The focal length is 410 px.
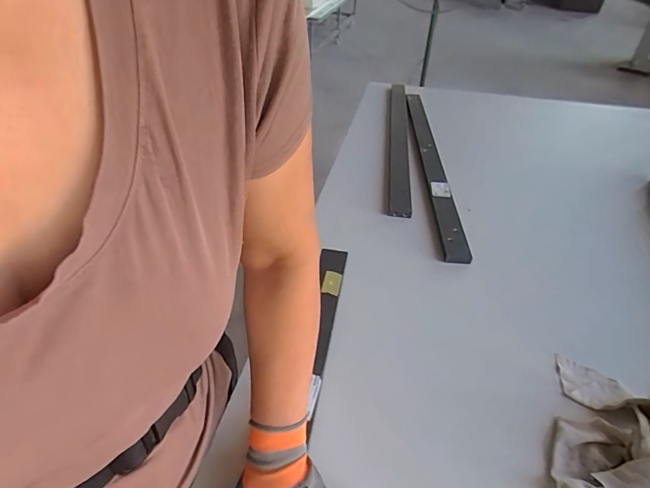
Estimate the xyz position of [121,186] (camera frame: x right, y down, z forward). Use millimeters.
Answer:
(-97, -27, 196)

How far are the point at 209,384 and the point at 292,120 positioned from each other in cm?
28.6

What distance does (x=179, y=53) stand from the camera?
0.641 ft

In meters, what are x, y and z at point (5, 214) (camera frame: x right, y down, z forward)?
(-0.139, -0.013, 0.179)

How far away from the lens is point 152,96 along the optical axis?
7.51 inches

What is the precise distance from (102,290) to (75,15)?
123 mm

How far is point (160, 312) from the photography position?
0.233 metres

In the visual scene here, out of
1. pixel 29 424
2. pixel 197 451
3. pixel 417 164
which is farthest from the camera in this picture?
pixel 417 164

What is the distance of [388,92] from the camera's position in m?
1.628

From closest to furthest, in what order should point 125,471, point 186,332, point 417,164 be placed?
point 186,332 < point 125,471 < point 417,164

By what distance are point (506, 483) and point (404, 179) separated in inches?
27.59

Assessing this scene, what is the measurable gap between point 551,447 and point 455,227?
0.479m

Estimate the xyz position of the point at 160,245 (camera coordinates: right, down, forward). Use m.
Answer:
(-0.088, 0.001, 0.221)

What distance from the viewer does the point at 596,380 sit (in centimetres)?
64.4

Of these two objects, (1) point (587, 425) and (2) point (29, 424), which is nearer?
(2) point (29, 424)

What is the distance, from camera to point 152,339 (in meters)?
0.236

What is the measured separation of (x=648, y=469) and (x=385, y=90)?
1462 mm

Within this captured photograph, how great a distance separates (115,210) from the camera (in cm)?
19.7

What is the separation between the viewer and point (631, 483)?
481 mm

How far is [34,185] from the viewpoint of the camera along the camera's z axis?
0.595ft

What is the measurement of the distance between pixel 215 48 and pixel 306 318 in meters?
0.283

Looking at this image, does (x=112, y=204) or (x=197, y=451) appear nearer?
(x=112, y=204)

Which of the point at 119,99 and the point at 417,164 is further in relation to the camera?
the point at 417,164
